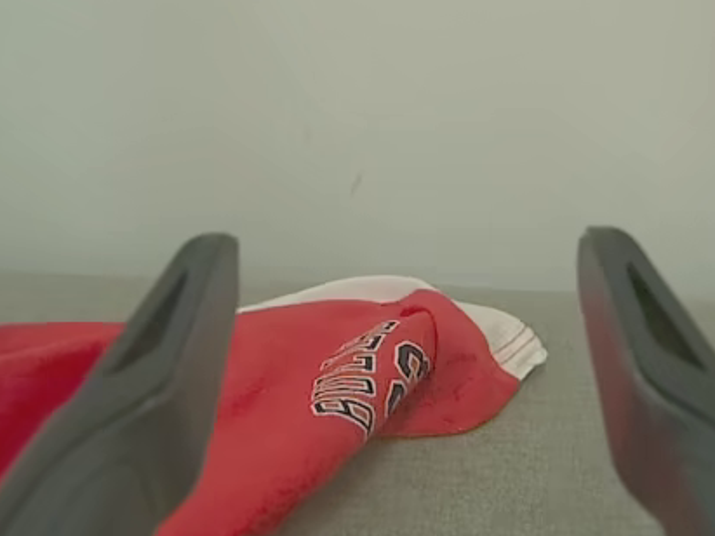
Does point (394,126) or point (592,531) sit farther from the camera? Point (394,126).
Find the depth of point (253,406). Around 31.8 cm.
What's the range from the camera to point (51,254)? Around 67.8 cm.
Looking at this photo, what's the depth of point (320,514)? Around 30.1 cm.
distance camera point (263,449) Around 28.9 cm.
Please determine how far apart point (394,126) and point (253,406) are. Around 29.3 cm.
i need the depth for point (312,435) Around 29.3 cm.
